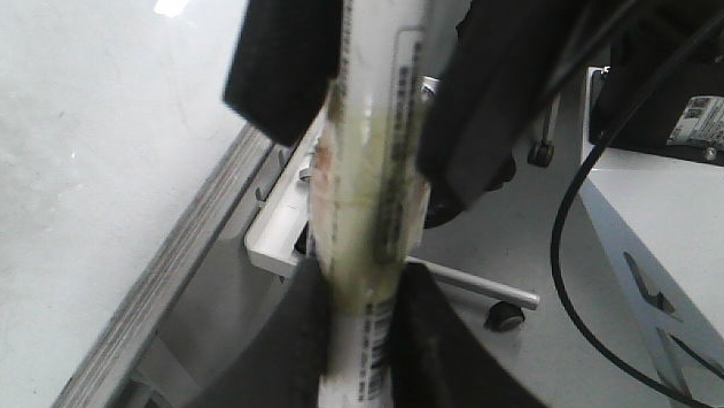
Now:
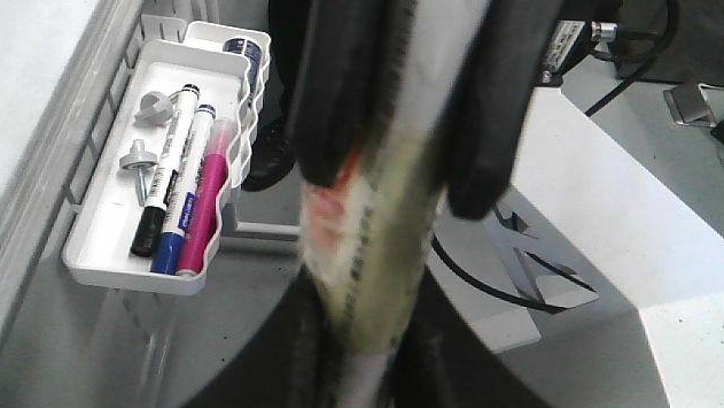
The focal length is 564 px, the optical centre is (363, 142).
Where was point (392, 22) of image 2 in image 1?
moved
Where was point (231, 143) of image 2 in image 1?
hidden
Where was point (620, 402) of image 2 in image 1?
out of view
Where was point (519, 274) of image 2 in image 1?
[661, 357]
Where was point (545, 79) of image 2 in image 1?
[710, 157]
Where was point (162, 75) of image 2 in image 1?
hidden
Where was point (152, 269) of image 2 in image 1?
hidden
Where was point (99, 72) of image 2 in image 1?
hidden
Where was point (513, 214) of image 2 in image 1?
[659, 293]
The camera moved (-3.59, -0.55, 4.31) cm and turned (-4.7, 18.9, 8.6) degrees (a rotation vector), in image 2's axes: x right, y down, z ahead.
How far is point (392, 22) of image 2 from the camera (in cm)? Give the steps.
Same point in image 1: it moved, so can't triangulate
Depth by eye: about 7.5 cm
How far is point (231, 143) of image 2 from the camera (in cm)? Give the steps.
Same point in image 1: hidden, so can't triangulate
Depth by eye: about 42.8 cm
